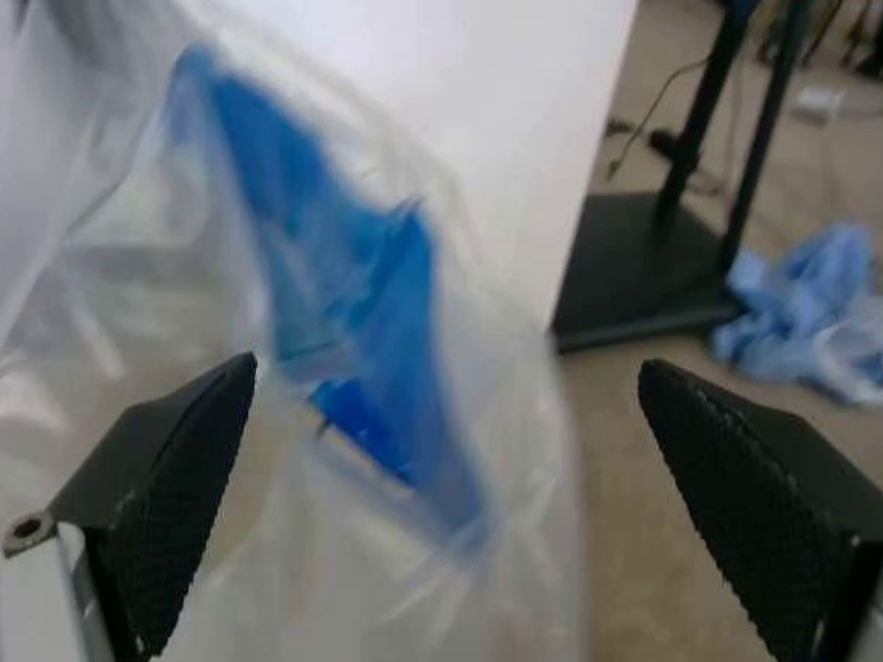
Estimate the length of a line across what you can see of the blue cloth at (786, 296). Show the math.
Real size: about 27.6 cm
Edge pixels: (728, 281), (845, 312)
Apparent size = sqrt((845 - 728)^2 + (312 - 281)^2) = 121 px
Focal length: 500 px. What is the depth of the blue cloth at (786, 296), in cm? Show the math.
Depth = focal length * real size / apparent size = 500 * 27.6 / 121 = 114.0 cm
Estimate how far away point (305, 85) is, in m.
0.350
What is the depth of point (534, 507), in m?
0.824
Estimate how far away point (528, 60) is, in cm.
48.2
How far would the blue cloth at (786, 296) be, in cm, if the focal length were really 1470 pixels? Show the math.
Depth = focal length * real size / apparent size = 1470 * 27.6 / 121 = 335.3 cm
